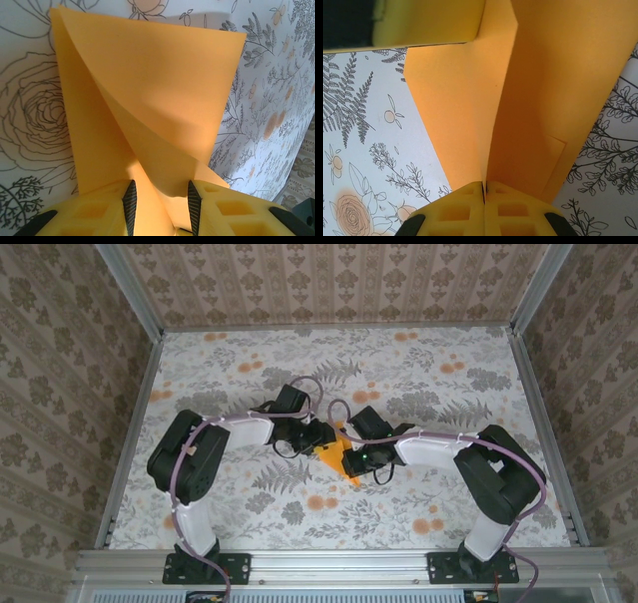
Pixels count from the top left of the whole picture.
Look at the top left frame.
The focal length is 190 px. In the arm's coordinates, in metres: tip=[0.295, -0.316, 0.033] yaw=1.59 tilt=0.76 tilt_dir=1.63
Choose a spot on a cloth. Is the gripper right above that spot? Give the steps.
Cloth: pixel (29, 123)
Where the gripper would land: (158, 184)
Gap right in the image ≈ -0.042 m
Gap up in the image ≈ 0.045 m
Image right, in the arm's axes = (cos(yaw), sin(yaw)) = (cos(1.59), sin(1.59)) = (-0.019, 1.000)
Image up, in the arm's axes = (-sin(yaw), cos(yaw)) = (-1.000, -0.019)
Move = gap right × image right + gap up × image up = -0.042 × (-0.019, 1.000) + 0.045 × (-1.000, -0.019) = (-0.044, -0.043) m
New position = tip + move = (0.295, -0.316) + (-0.044, -0.043) = (0.251, -0.359) m
Length of the move = √((-0.044)² + (-0.043)²) = 0.062 m
Lined up (within 0.02 m)? 0.062 ≥ 0.02, so no
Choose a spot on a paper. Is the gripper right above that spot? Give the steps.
Paper: pixel (148, 98)
Where the gripper would land: (158, 184)
Gap right in the image ≈ 0.003 m
Gap up in the image ≈ 0.043 m
Image right, in the arm's axes = (cos(yaw), sin(yaw)) = (cos(1.59), sin(1.59)) = (-0.019, 1.000)
Image up, in the arm's axes = (-sin(yaw), cos(yaw)) = (-1.000, -0.019)
Move = gap right × image right + gap up × image up = 0.003 × (-0.019, 1.000) + 0.043 × (-1.000, -0.019) = (-0.043, 0.002) m
New position = tip + move = (0.295, -0.316) + (-0.043, 0.002) = (0.252, -0.314) m
Length of the move = √((-0.043)² + 0.002²) = 0.043 m
Lined up (within 0.02 m)? 0.043 ≥ 0.02, so no
